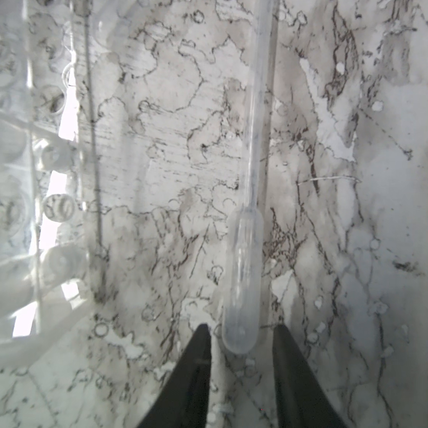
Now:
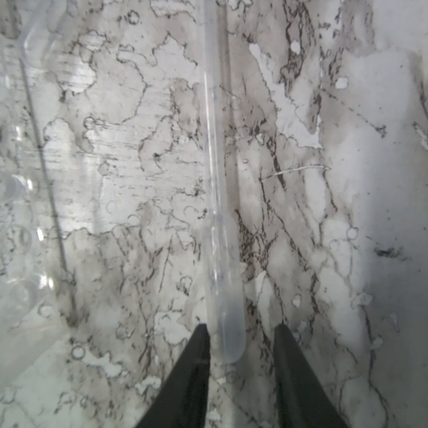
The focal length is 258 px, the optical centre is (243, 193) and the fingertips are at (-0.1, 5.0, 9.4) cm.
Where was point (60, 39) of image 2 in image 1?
[128, 24]
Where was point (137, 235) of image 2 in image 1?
[175, 219]
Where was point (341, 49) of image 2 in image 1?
[380, 76]
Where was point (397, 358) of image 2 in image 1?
[405, 368]
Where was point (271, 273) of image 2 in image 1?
[297, 272]
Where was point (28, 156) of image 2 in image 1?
[80, 129]
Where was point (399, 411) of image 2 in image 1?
[402, 420]
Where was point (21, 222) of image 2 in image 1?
[65, 191]
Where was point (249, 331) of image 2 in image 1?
[269, 327]
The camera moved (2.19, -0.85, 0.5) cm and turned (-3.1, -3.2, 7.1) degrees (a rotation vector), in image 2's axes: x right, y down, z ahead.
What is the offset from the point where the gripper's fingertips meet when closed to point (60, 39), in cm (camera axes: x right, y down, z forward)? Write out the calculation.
In image 1: (128, 24)
Lens distortion: small
Without the rotation = (128, 24) rotated by (3.1, 3.2, -7.1) degrees = (120, 23)
Shift in x = 120 − 60 = 60 px
Pixels from centre = 120 − 243 = -123 px
Depth = (focal length × move right − pixels from centre × move ahead) / shift = (258 × 2.19 − (-123) × 0.5) / 60 = (565.02 − (-61.5)) / 60 = 626.52 / 60 = 10.4 cm
Right of the camera ≈ -7.4 cm
Down from the camera ≈ -5.8 cm
Offset = (right, down, depth) − fingertips = (-7.4, -5.8, 10.4) − (-0.1, 5.0, 9.4) = (-7.3, -10.8, 1.0) cm
If I closed now, would that point be between the fingertips? no
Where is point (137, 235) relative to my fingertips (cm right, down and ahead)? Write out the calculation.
In image 1: (175, 219)
Lens distortion: small
Without the rotation = (175, 219) rotated by (3.1, 3.2, -7.1) degrees = (193, 212)
Shift in x = 193 − 137 = 56 px
Pixels from centre = 193 − 243 = -50 px
Depth = (focal length × move right − pixels from centre × move ahead) / shift = (258 × 2.19 − (-50) × 0.5) / 56 = (565.02 − (-25)) / 56 = 590.02 / 56 = 10.5 cm
Right of the camera = (x − centre x) × depth / focal length = (137 − 243) × 10.5 / 258 = -4.3 cm
Down from the camera = (y − centre y) × depth / focal length = (235 − 193) × 10.5 / 258 = 1.7 cm
Offset = (right, down, depth) − fingertips = (-4.3, 1.7, 10.5) − (-0.1, 5.0, 9.4) = (-4.2, -3.3, 1.1) cm
If I closed now, would that point be between the fingertips? no
